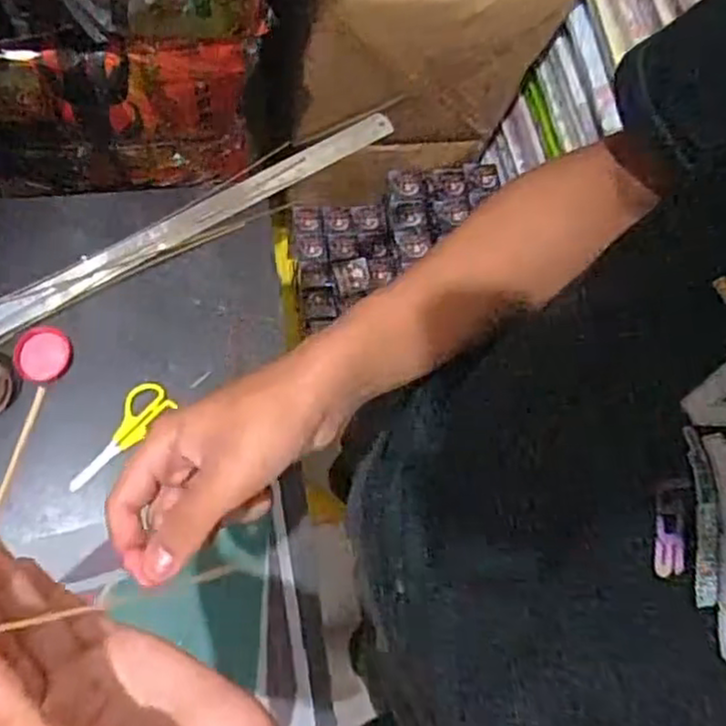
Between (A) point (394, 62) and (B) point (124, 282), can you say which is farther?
(A) point (394, 62)

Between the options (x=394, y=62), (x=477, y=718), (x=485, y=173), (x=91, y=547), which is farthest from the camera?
(x=485, y=173)

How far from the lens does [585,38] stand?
0.978 m

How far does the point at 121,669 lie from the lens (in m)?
0.310

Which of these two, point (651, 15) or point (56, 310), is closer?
point (56, 310)

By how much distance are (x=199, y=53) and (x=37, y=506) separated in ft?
1.690

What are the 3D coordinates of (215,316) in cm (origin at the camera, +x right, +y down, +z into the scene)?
(-15.0, -4.8, 67.5)

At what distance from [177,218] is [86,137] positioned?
0.908ft

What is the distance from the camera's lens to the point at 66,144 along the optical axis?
85.5 centimetres

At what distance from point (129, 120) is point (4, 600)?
0.688 metres

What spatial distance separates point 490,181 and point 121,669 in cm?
114.9

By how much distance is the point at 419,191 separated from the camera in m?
1.283

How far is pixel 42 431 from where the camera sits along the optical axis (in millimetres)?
624

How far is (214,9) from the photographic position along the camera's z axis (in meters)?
0.665

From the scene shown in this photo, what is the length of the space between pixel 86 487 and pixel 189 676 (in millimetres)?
358

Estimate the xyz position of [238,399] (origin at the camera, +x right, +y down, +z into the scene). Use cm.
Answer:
(-6.8, 1.7, 36.8)

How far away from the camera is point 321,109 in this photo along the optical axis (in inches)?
41.93

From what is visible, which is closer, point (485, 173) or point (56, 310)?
point (56, 310)

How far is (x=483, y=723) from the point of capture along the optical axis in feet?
1.294

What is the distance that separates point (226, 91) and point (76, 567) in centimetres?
56.2

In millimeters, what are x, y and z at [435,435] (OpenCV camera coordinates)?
(37, 38, 444)

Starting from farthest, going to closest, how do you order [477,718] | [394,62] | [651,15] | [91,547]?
[394,62] > [651,15] > [91,547] > [477,718]

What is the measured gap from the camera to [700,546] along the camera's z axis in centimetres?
25.4
